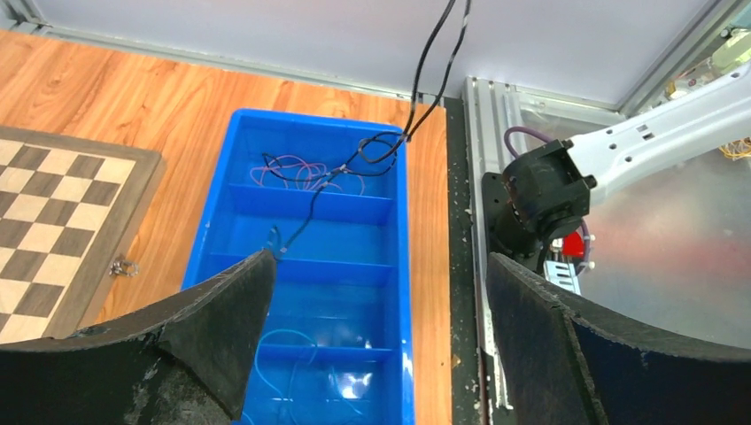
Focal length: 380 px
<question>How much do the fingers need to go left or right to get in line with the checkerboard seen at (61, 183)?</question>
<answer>Just about 0.353 m to the left.</answer>
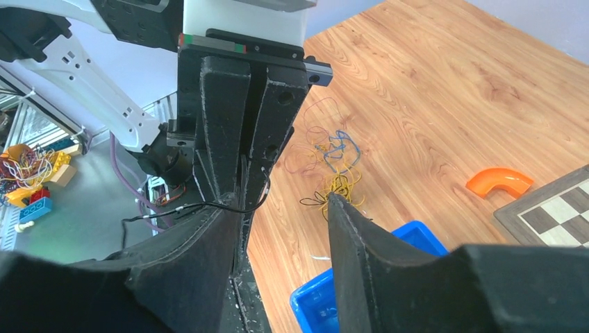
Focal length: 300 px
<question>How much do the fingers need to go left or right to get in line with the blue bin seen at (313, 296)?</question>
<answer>Just about 0.034 m to the right.</answer>
